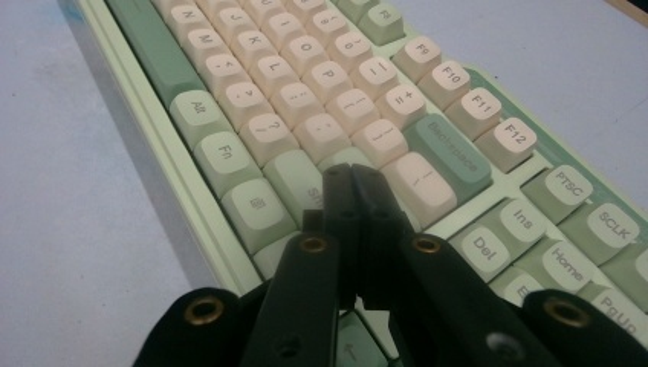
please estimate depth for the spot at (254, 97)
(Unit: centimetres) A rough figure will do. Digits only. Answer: 13
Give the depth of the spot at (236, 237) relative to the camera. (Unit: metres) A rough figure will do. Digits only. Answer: 0.11
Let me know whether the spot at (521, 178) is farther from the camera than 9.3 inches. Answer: no
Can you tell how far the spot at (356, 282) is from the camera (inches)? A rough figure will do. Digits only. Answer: 3
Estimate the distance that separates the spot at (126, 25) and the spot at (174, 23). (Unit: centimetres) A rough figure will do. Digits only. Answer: 2
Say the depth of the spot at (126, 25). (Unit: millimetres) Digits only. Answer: 147
